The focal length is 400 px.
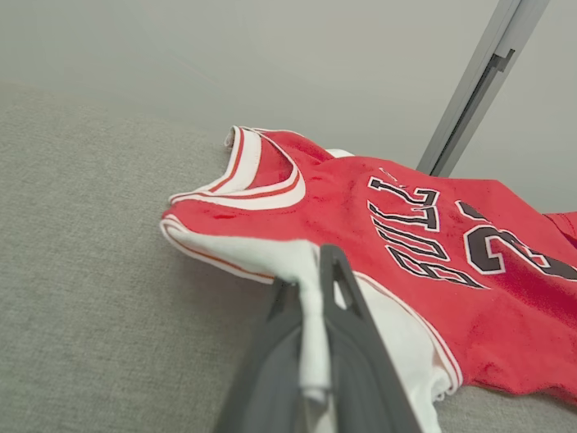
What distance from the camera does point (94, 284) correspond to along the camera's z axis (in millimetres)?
203

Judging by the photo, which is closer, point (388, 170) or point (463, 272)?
point (463, 272)

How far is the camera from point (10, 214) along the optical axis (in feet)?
0.758

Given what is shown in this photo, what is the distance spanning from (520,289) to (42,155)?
0.344 meters

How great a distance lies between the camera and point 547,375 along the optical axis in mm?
208

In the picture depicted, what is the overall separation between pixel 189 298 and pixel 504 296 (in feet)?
0.644

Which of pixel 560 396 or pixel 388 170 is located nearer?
pixel 560 396

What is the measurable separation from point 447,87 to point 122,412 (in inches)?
25.62

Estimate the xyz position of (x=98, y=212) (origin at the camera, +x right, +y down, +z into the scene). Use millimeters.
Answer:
(-113, -2, 249)

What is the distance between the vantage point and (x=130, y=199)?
0.876ft

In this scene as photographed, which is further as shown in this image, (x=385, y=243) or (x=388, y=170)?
(x=388, y=170)

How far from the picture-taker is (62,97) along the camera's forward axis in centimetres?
39.9

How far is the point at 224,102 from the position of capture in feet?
2.273

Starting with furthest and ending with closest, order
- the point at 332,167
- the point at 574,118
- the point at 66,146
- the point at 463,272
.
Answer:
1. the point at 574,118
2. the point at 332,167
3. the point at 66,146
4. the point at 463,272

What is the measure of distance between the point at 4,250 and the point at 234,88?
524 millimetres

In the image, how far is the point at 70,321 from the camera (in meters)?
0.183

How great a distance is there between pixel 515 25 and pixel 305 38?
0.322m

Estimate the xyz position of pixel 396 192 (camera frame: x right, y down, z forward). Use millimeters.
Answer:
(93, -21, 342)

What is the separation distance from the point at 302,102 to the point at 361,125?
0.109 metres

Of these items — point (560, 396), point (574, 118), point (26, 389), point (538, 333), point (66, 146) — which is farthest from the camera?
point (574, 118)

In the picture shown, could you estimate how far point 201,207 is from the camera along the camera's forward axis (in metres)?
0.238

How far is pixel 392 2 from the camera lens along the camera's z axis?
58.6cm

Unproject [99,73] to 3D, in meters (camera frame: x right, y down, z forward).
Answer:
(-0.307, -0.233, 0.686)
